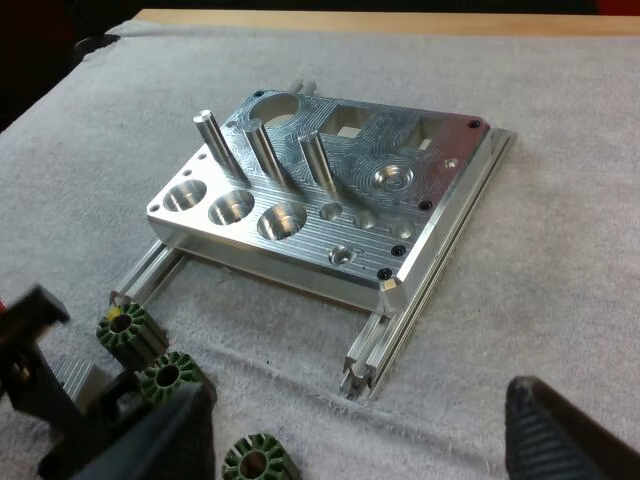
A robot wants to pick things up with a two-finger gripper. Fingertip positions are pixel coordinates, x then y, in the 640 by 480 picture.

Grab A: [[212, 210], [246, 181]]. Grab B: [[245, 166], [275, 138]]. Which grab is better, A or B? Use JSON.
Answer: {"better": "B", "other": "misses"}

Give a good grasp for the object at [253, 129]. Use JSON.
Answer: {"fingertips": [[243, 162], [286, 145]]}

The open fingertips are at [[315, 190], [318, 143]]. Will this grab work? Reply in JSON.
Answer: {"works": true}

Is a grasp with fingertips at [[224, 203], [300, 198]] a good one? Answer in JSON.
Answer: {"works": false, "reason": "misses"}

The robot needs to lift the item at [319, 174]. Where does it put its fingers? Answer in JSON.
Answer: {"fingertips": [[298, 167], [337, 163]]}

